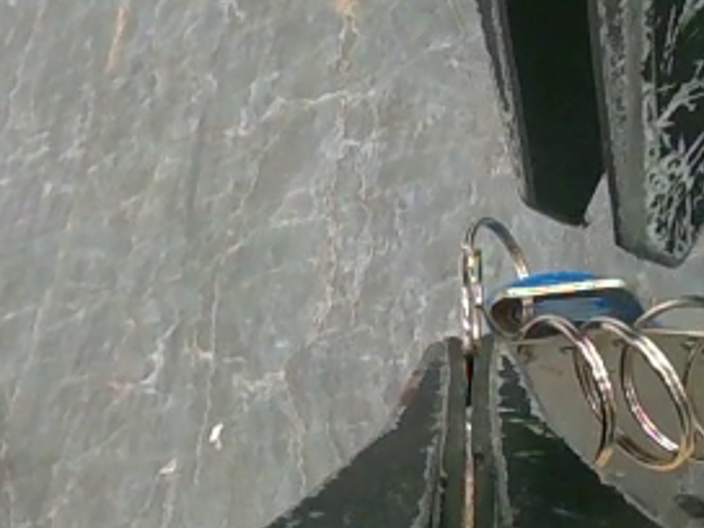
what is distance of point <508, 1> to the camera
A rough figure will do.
15 cm.

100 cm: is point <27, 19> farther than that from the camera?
No.

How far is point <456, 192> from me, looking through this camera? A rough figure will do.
42 cm.

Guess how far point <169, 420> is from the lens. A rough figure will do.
45 cm.

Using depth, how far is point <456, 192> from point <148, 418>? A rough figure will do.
17 cm.

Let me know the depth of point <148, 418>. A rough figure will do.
46 cm.

